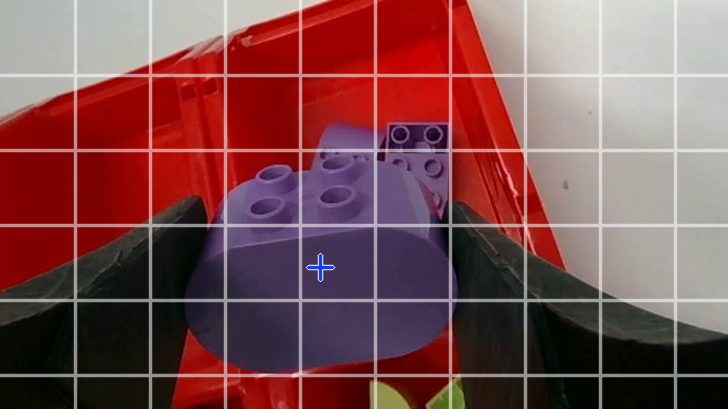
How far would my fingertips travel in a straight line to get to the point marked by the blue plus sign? 3.3 cm.
